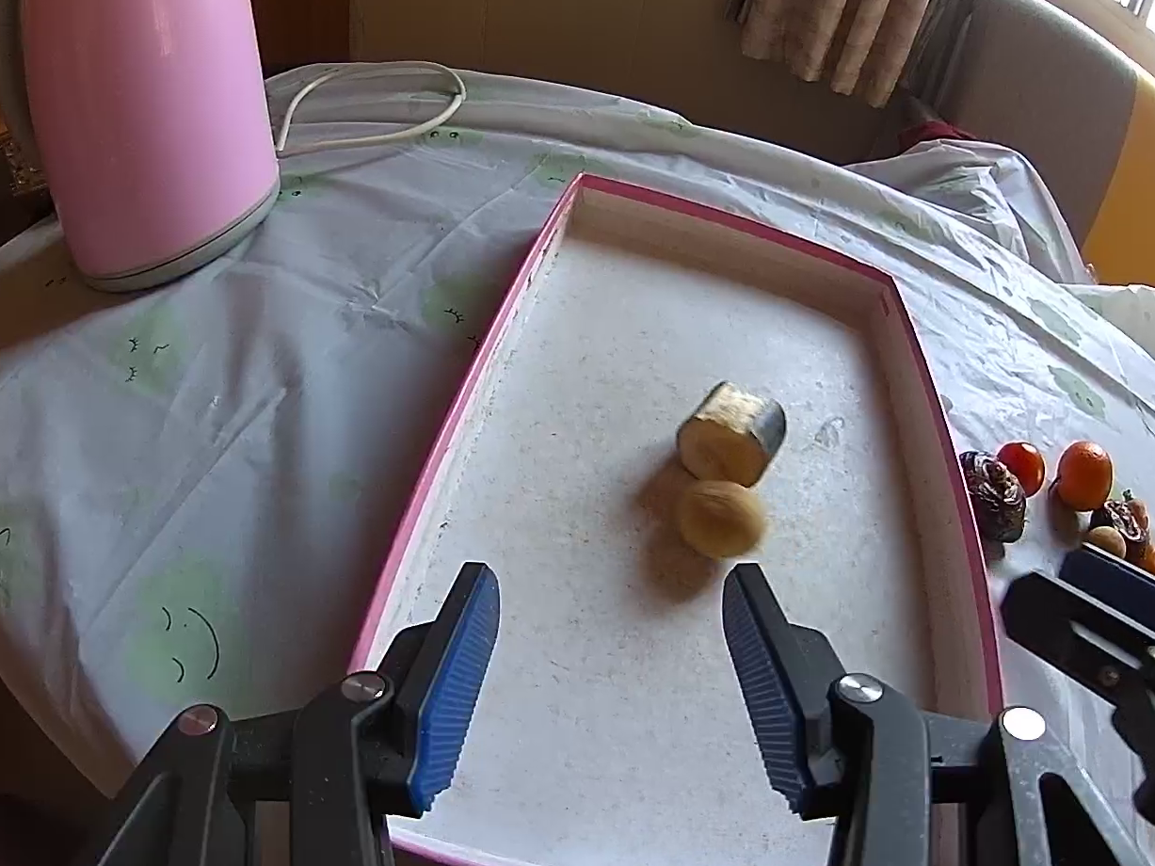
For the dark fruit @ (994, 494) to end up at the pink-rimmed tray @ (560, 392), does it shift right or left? left
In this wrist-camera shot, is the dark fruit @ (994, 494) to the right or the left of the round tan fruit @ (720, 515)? right
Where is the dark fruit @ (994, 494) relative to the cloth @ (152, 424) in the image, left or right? right
